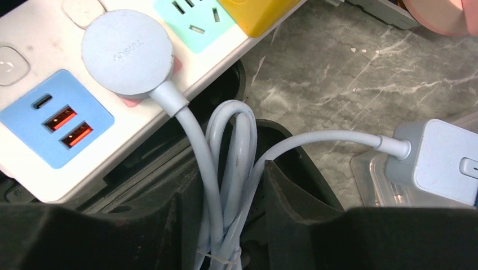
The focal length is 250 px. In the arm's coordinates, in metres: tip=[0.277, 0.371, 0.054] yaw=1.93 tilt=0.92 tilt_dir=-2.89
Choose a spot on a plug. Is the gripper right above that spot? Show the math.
Plug: pixel (437, 170)
Spot straight below the gripper: (233, 164)
Offset right in the image ≈ 0.117 m
Offset up in the image ≈ -0.003 m
Image right, in the arm's axes = (cos(yaw), sin(yaw)) = (cos(1.93), sin(1.93)) = (-0.352, 0.936)
Image up, in the arm's axes = (-sin(yaw), cos(yaw)) = (-0.936, -0.352)
Move = offset right × image right + offset up × image up = 0.117 × (-0.352, 0.936) + (-0.003) × (-0.936, -0.352) = (-0.038, 0.111) m
New position = tip + move = (0.277, 0.371) + (-0.038, 0.111) = (0.239, 0.482) m
Distance to move = √((-0.038)² + 0.111²) = 0.117 m
Lined up (within 0.02 m)? 0.117 ≥ 0.02, so no
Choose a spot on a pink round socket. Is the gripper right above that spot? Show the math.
Pink round socket: pixel (438, 14)
Spot straight below the gripper: (233, 164)
Offset right in the image ≈ 0.157 m
Offset up in the image ≈ 0.110 m
Image right, in the arm's axes = (cos(yaw), sin(yaw)) = (cos(1.93), sin(1.93)) = (-0.352, 0.936)
Image up, in the arm's axes = (-sin(yaw), cos(yaw)) = (-0.936, -0.352)
Move = offset right × image right + offset up × image up = 0.157 × (-0.352, 0.936) + 0.110 × (-0.936, -0.352) = (-0.158, 0.108) m
New position = tip + move = (0.277, 0.371) + (-0.158, 0.108) = (0.119, 0.479) m
Distance to move = √((-0.158)² + 0.108²) = 0.191 m
Lined up (within 0.02 m)? 0.191 ≥ 0.02, so no
